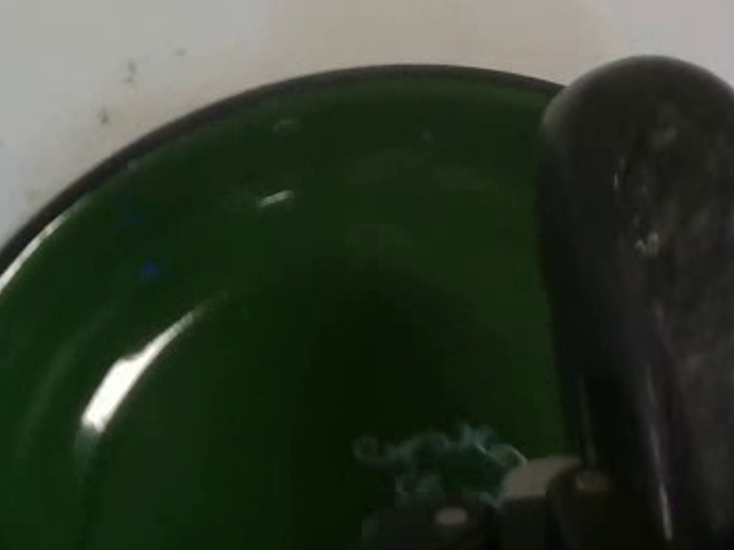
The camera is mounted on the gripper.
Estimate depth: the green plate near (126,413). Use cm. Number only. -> 29.4
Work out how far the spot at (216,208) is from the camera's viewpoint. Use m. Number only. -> 0.299
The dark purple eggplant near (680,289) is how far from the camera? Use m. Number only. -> 0.168
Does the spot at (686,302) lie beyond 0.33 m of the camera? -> no
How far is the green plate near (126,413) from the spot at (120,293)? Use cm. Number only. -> 2.7
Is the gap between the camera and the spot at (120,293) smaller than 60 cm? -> yes
